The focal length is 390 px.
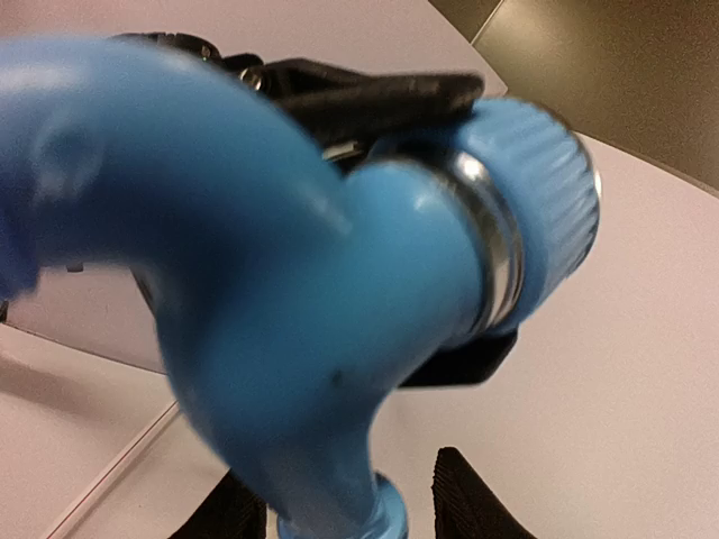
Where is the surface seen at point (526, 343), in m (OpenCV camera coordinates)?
(0.289, 0.119, 0.588)

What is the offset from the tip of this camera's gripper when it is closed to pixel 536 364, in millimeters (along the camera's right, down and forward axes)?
(294, 98, 466)

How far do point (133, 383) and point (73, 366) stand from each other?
13.7 centimetres

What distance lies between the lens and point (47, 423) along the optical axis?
0.49m

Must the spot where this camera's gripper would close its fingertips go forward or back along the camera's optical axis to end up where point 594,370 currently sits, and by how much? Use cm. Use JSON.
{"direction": "forward", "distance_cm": 38.8}

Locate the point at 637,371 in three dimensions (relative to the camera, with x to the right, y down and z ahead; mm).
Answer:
(403, 141, 430)

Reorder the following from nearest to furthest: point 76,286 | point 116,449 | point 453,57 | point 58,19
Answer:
point 58,19, point 116,449, point 76,286, point 453,57

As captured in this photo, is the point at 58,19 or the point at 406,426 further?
the point at 406,426

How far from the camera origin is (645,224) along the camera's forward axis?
483 mm

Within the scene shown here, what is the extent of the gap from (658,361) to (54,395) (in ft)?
3.27

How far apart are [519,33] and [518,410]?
93.2 centimetres

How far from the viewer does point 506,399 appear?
576mm

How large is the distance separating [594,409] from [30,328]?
41.72 inches

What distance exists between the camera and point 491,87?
78.7 cm

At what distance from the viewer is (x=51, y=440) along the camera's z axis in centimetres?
47.5

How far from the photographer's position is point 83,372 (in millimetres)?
645

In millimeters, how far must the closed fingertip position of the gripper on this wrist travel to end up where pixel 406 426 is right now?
668

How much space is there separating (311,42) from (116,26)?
347 mm

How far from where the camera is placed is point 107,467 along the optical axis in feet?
1.66

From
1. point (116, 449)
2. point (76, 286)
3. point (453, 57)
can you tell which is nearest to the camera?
point (116, 449)

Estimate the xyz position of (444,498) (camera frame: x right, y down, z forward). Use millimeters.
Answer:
(23, 57, 83)

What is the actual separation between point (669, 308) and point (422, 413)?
1.533 feet

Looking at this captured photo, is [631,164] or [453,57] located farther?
[453,57]

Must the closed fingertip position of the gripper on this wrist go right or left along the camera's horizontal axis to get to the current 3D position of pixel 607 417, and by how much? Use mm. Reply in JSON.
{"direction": "right", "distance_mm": 362}

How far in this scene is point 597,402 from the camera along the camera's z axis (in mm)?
461

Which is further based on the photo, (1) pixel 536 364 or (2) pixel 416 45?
(2) pixel 416 45

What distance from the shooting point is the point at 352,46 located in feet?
2.07
